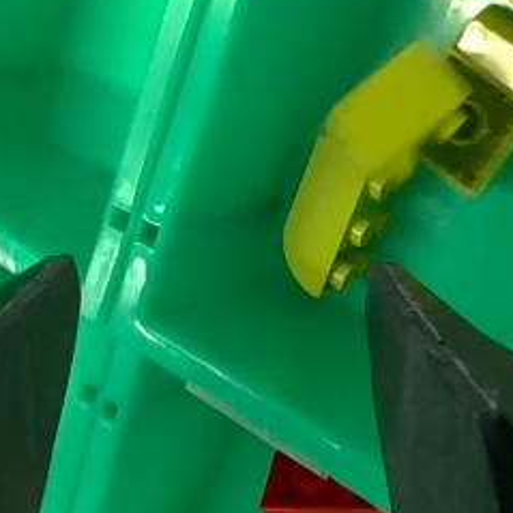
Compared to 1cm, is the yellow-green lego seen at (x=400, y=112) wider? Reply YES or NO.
YES.
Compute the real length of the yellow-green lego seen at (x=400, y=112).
I'd put the yellow-green lego seen at (x=400, y=112) at 8.0cm.
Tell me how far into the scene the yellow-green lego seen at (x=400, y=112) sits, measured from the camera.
Depth: 24.2cm.
